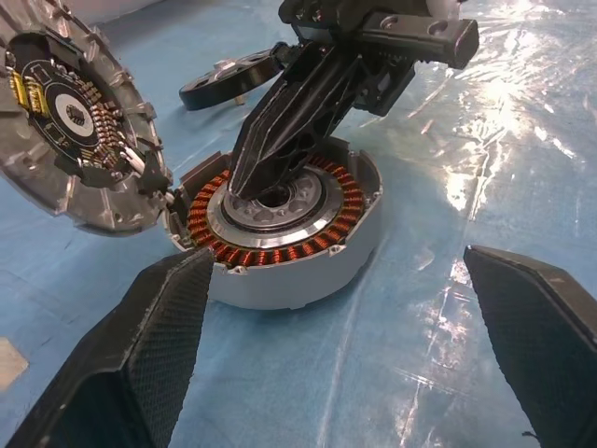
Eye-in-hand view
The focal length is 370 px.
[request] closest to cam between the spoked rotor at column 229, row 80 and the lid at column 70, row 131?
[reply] The lid
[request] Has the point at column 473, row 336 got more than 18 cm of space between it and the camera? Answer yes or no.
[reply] No
